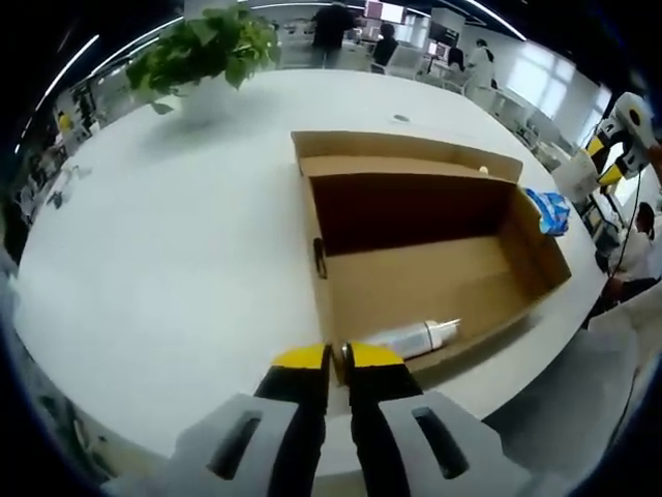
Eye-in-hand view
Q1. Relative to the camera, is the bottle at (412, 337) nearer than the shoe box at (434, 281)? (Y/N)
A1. Y

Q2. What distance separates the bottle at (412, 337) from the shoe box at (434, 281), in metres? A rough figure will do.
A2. 0.09 m

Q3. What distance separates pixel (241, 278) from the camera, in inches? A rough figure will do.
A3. 8 in

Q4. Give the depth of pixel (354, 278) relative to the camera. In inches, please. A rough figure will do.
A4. 9 in

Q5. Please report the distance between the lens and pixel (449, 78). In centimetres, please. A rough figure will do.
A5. 209 cm

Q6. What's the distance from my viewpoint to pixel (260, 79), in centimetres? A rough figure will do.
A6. 62 cm

